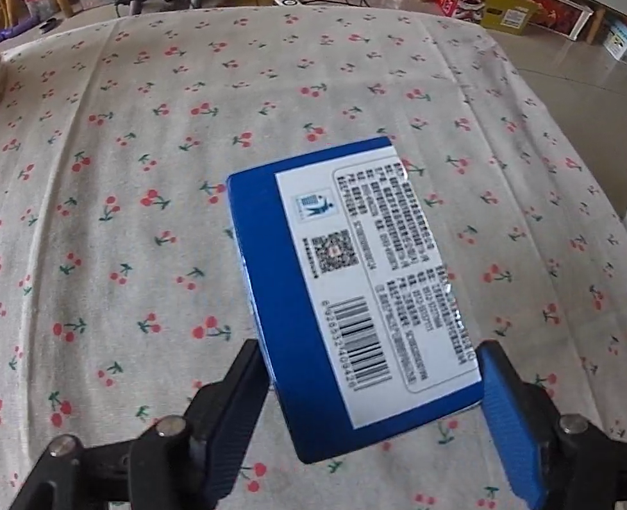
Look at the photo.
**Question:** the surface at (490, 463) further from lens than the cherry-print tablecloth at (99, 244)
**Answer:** Nope.

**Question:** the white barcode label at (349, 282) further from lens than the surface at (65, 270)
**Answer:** Nope.

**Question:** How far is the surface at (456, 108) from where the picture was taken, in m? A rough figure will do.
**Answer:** It's 0.27 m away.

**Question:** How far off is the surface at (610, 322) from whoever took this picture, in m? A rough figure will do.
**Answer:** I'd say 0.20 m.

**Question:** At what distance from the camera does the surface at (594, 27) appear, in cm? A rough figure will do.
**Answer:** Roughly 105 cm.

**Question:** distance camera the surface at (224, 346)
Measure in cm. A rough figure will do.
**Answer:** The depth is 18 cm.

